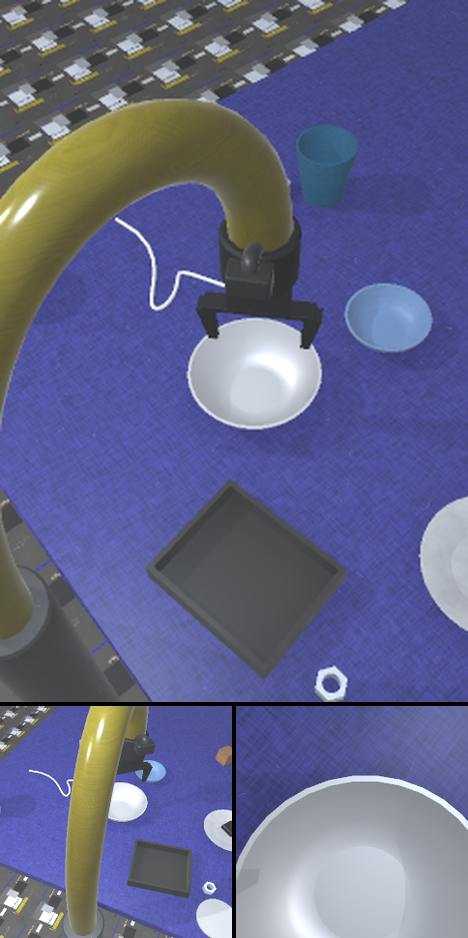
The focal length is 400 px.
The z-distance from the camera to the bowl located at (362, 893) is 25.4 cm.
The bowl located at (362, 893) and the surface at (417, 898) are 3.4 cm apart.
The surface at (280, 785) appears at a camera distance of 25.2 cm.
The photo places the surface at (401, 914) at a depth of 25.5 cm.
